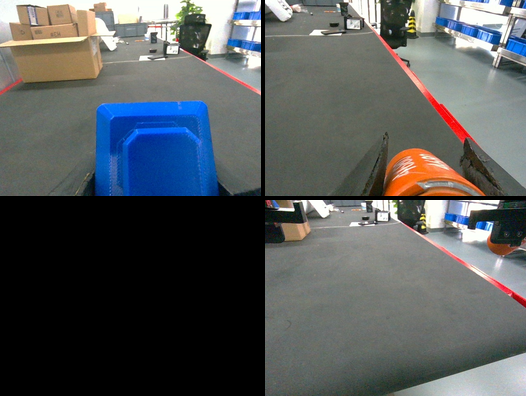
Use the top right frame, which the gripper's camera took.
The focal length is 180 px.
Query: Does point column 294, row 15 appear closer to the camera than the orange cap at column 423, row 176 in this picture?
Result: No
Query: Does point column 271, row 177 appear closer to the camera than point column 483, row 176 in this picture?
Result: No
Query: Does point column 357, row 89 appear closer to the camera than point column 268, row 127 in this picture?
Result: No
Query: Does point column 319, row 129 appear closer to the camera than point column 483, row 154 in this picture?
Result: No
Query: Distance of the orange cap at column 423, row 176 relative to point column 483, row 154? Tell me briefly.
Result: Point column 483, row 154 and the orange cap at column 423, row 176 are 3.0 cm apart.
